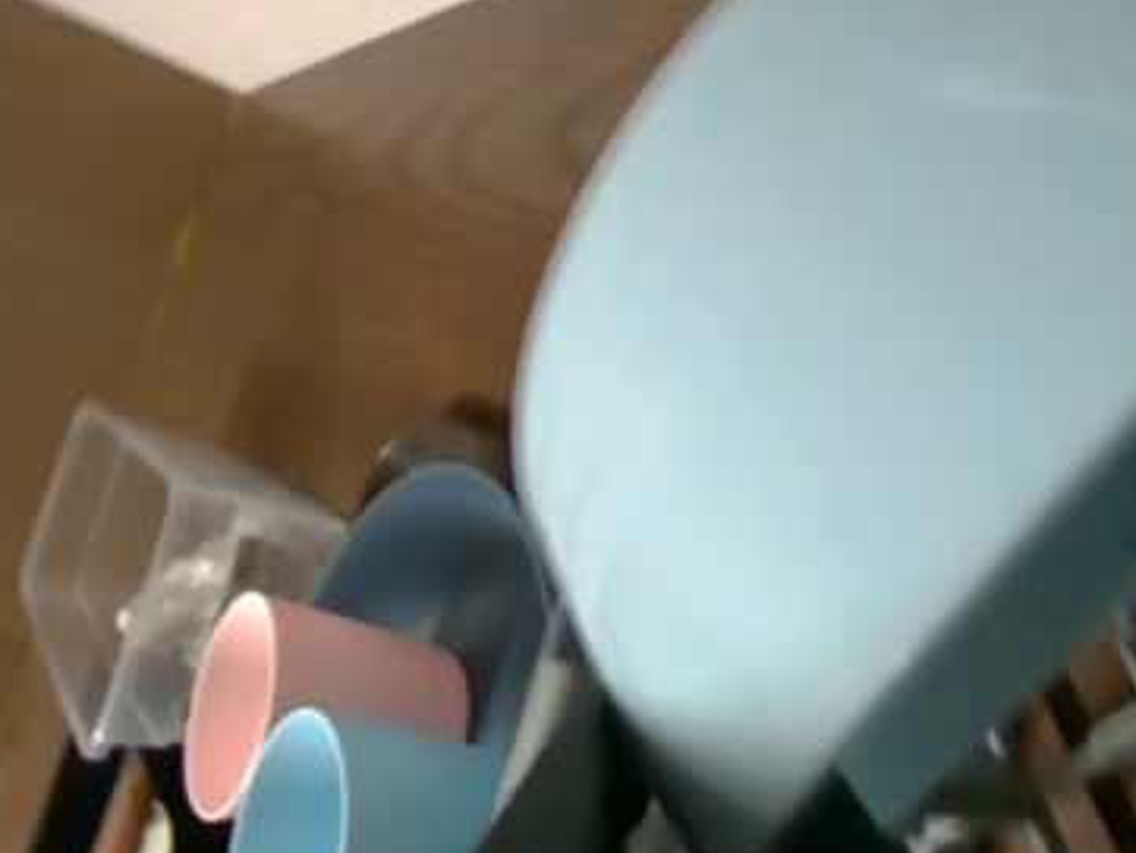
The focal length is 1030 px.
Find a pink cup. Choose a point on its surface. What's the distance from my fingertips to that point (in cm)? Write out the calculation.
Where the fingertips would meet: pixel (655, 773), depth ≈ 9.5 cm
Pink cup: pixel (294, 656), depth ≈ 34.1 cm
Ahead = object depth - fingertip depth = 34.1 - 9.5 = 24.6 cm
Right of the fingertips ≈ -12.1 cm
Down from the fingertips ≈ 5.2 cm
Distance = √(ahead² + right² + down²) = √(24.6² + (-12.1)² + 5.2²) = 27.9 cm
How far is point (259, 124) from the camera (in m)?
0.964
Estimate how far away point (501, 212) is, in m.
0.509
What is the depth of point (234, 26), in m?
0.843
